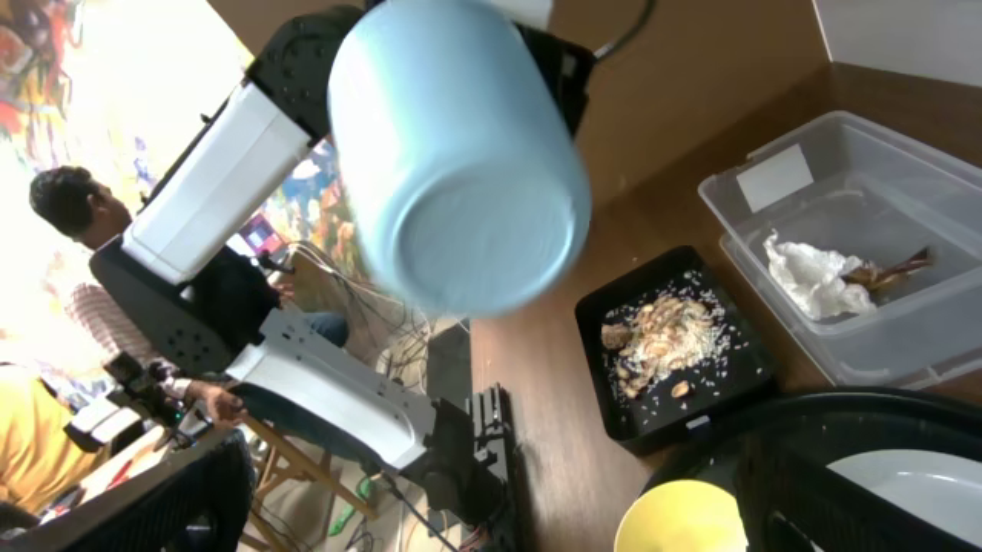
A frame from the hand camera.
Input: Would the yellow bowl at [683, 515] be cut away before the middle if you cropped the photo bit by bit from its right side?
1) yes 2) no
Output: 1
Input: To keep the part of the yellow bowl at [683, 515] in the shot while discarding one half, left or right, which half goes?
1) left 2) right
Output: 1
